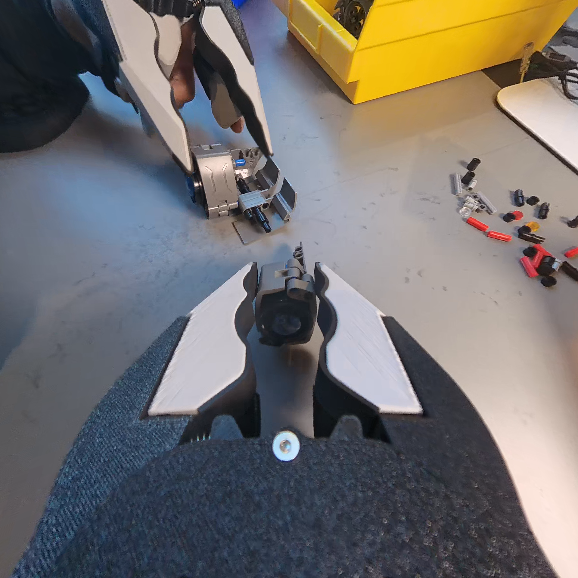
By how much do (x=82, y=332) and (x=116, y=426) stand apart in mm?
146

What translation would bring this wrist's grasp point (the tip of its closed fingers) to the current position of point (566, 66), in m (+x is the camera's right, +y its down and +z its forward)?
(0.325, -0.246, 0.131)

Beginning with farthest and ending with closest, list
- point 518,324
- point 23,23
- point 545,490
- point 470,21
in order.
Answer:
1. point 470,21
2. point 23,23
3. point 518,324
4. point 545,490

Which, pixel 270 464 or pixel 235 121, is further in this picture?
pixel 235 121

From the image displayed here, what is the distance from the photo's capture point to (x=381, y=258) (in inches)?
7.42

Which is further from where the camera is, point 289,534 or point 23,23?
point 23,23

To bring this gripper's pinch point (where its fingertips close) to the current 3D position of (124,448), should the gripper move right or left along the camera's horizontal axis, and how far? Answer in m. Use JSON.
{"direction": "left", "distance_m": 0.037}

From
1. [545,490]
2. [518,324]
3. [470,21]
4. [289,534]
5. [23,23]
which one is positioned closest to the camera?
[289,534]

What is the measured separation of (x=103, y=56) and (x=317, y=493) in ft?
0.917

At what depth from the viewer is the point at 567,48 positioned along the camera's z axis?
314mm

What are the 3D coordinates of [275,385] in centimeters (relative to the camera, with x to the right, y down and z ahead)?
(-0.8, 6.0, 15.2)

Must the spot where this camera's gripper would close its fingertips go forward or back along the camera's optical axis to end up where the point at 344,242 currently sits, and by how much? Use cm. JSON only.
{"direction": "forward", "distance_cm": 4.2}

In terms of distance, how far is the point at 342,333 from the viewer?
86 mm

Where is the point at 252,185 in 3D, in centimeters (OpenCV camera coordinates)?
(-3.1, -8.8, 20.6)

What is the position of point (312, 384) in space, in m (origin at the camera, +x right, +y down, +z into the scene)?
(0.015, 0.060, 0.152)

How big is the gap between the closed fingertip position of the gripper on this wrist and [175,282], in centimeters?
8.9

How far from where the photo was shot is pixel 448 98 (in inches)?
10.66

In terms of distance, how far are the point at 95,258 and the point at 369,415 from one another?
219 millimetres

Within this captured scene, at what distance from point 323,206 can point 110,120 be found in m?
0.246

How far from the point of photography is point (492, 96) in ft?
0.893

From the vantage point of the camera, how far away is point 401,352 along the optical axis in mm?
79

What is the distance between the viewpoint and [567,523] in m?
0.124

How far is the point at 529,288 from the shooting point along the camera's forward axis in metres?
0.178

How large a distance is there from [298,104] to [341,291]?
25.9 cm

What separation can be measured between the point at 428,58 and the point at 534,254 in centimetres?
22.4

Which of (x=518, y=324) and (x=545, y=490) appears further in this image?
(x=518, y=324)

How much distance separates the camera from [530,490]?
0.130 m
